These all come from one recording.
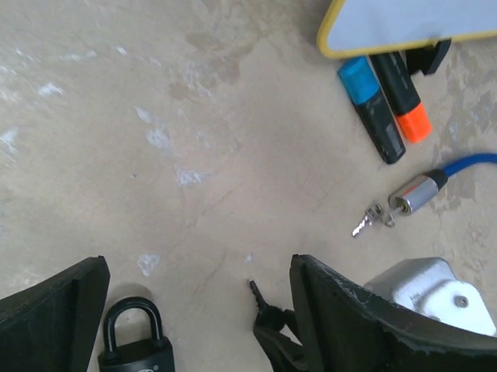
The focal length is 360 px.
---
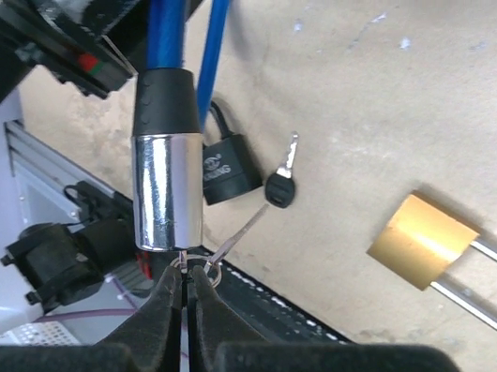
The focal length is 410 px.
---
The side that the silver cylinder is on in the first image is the right.
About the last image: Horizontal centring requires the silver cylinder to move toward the right.
